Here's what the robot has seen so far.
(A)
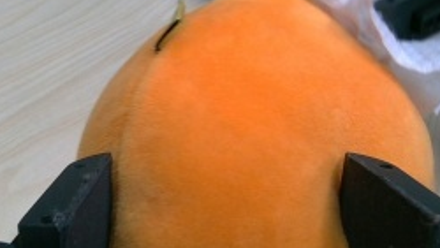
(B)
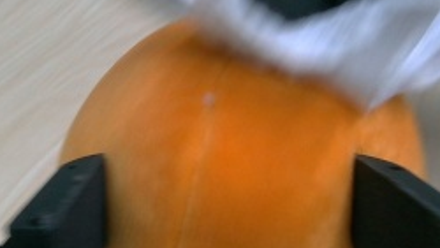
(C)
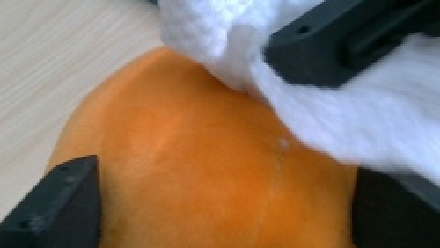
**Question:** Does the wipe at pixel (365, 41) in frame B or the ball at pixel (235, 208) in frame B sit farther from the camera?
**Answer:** The wipe

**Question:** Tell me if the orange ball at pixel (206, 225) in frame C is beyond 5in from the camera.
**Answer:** No

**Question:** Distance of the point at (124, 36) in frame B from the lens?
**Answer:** 10.9in

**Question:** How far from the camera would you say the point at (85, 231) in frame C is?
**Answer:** 3.1in

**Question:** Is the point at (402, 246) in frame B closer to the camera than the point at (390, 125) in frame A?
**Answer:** Yes

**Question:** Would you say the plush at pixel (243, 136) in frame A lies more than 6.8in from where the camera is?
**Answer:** No

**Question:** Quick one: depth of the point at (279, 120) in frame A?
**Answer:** 3.8in

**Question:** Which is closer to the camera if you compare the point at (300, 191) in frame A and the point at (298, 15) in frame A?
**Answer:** The point at (300, 191) in frame A

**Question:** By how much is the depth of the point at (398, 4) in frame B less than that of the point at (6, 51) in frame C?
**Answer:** 6.7in

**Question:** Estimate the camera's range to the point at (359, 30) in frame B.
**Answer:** 4.0in

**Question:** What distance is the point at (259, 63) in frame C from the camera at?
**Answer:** 4.0in

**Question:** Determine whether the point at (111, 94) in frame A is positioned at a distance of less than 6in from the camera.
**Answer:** Yes

